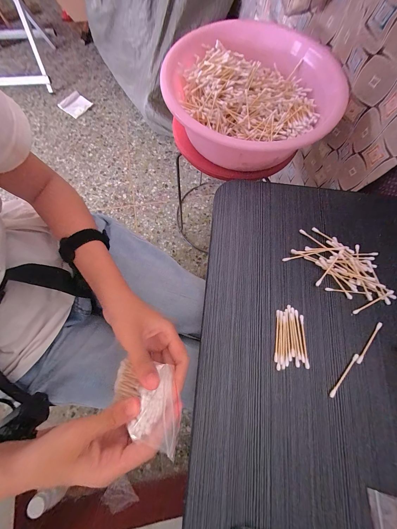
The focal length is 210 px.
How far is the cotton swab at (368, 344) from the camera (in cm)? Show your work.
Opposite edges: (381, 322), (357, 364)
Actual span ≈ 6.7 cm
Span in pixels = sqrt((381 - 357)^2 + (364 - 322)^2) = 48 px
Distance = focal length * actual span / span in pixels = 210 * 6.7 / 48 = 29.3 cm
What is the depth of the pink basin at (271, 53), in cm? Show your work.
Opposite edges: (160, 91), (349, 91)
Actual span ≈ 39.3 cm
Span in pixels = 349 - 160 = 189 px
Distance = focal length * actual span / span in pixels = 210 * 39.3 / 189 = 43.7 cm
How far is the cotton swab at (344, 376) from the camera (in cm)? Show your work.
Opposite edges: (357, 354), (330, 398)
Actual span ≈ 6.9 cm
Span in pixels = sqrt((357 - 330)^2 + (398 - 354)^2) = 52 px
Distance = focal length * actual span / span in pixels = 210 * 6.9 / 52 = 27.9 cm
